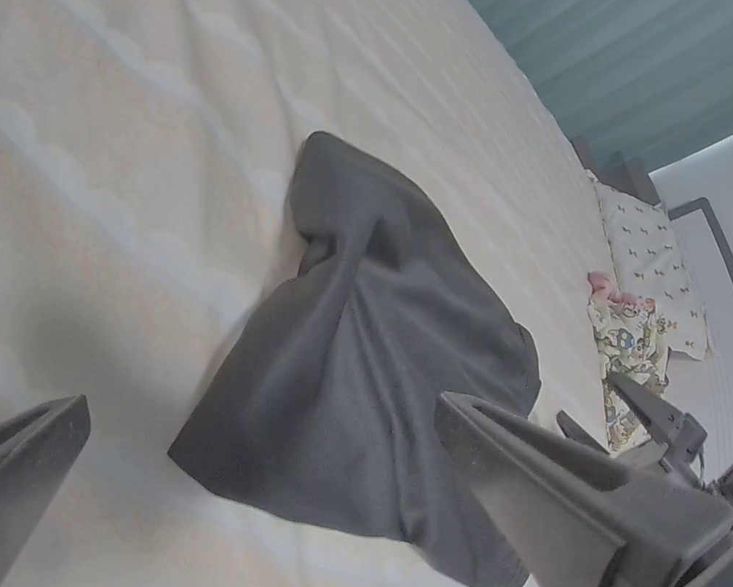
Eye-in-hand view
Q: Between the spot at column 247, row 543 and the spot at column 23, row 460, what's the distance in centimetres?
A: About 11cm
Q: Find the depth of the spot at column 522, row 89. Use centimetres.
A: About 99cm
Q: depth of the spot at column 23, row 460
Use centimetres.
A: About 5cm
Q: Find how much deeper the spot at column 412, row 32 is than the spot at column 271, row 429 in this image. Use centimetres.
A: About 30cm
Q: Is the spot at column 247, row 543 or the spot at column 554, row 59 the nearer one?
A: The spot at column 247, row 543
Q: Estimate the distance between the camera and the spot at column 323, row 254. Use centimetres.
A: About 18cm
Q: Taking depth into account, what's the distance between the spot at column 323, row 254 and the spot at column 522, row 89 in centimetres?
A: About 109cm
